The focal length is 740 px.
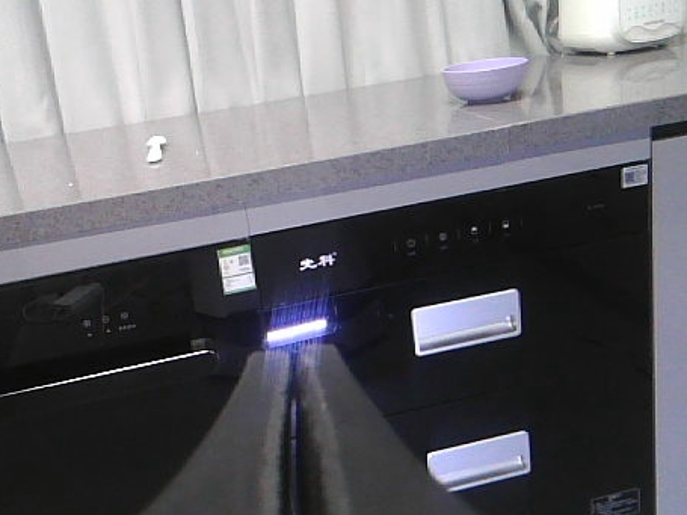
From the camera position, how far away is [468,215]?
3.502 ft

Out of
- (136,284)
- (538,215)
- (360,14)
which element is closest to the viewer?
(136,284)

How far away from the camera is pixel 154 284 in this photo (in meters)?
0.98

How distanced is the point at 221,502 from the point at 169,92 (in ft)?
5.00

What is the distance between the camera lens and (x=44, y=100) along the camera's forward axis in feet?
4.80

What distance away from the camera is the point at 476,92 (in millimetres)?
1175

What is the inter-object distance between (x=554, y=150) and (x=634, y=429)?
493 mm

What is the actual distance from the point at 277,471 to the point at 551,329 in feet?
3.69

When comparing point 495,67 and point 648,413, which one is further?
point 648,413

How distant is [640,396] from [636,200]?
32.3 cm

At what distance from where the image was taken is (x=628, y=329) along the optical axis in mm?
1192

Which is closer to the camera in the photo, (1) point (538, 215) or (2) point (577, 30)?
(1) point (538, 215)

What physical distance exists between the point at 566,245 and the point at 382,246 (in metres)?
0.28

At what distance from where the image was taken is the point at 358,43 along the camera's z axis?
5.214 ft

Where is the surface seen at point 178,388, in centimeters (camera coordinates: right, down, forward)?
(-22.6, 18.1, 103.3)

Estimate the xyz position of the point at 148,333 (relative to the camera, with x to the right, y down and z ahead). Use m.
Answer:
(-0.261, 0.102, 1.001)

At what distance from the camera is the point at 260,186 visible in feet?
3.16

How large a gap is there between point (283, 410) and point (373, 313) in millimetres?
983

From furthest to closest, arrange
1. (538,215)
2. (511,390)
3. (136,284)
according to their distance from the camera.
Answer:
(511,390) → (538,215) → (136,284)

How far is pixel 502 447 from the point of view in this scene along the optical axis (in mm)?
1206

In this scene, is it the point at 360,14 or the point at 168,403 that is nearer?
the point at 168,403

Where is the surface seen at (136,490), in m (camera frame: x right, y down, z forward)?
(-0.291, 0.327, 1.064)

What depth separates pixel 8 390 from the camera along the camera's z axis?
96.8 cm
